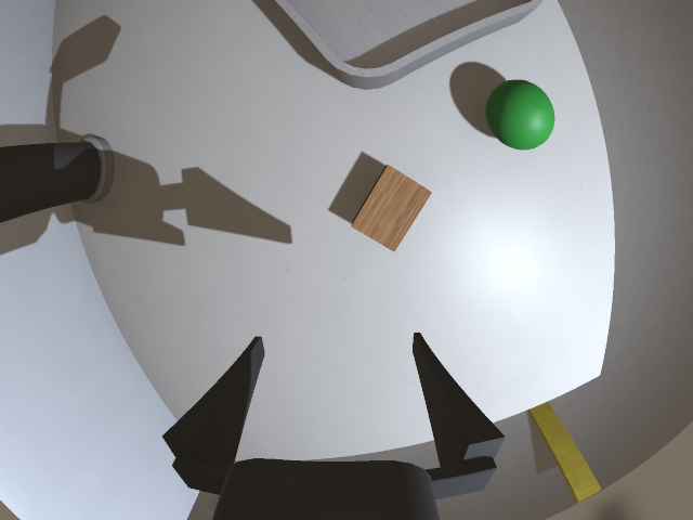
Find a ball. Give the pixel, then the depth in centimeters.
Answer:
[520, 114], 18.7 centimeters

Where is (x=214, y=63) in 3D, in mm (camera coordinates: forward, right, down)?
(241, -140, -209)

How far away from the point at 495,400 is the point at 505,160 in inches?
12.39

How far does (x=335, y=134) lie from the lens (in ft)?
0.855

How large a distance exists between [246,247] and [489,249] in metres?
0.258

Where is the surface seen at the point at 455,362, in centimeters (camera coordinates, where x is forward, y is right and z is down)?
(32.6, 13.3, 12.5)

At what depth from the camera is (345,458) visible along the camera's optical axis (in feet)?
5.123

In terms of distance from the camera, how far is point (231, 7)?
8.63 inches

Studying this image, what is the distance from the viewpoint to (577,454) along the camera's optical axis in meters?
0.903

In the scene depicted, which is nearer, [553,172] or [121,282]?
[553,172]

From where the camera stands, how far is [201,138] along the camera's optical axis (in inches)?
10.48

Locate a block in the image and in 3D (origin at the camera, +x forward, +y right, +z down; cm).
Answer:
(391, 208), at (24.9, 3.9, -4.4)

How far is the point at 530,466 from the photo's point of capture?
1586 mm

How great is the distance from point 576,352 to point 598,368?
0.084 meters

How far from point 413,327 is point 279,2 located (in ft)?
1.178

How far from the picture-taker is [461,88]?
9.37 inches

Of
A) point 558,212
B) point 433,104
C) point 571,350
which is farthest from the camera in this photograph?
point 571,350

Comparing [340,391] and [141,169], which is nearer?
[141,169]

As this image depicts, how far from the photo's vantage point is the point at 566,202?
26.1 cm
